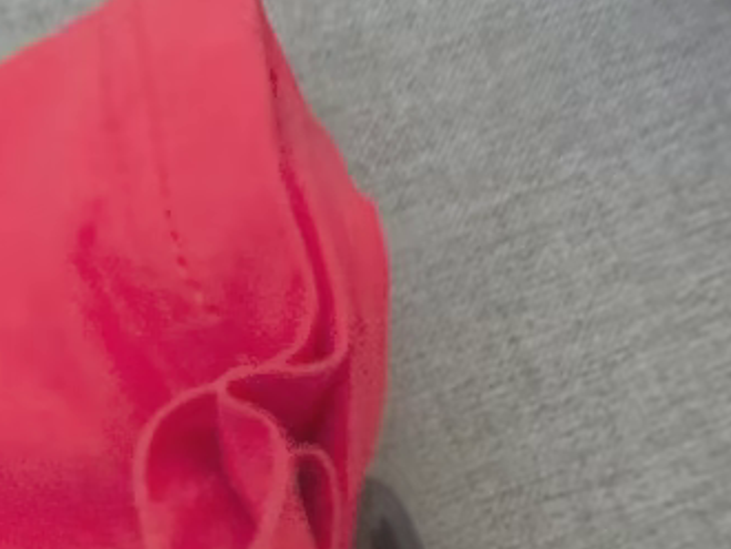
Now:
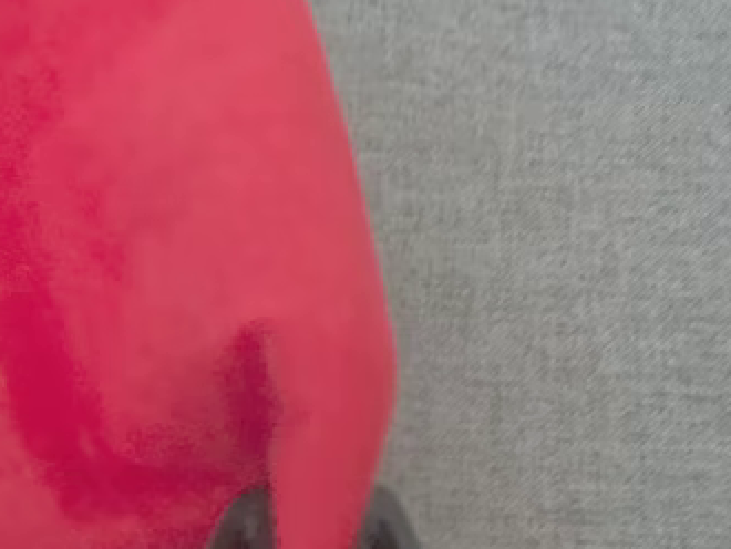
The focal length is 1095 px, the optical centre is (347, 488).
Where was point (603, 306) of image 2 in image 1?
out of view
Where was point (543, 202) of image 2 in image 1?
out of view
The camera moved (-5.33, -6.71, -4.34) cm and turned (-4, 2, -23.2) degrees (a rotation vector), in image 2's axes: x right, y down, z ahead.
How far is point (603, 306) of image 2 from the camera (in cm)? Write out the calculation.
In image 1: out of view, so can't triangulate
Estimated depth ≈ 18.9 cm
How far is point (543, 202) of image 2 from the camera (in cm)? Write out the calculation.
In image 1: out of view, so can't triangulate
Estimated depth ≈ 19.2 cm
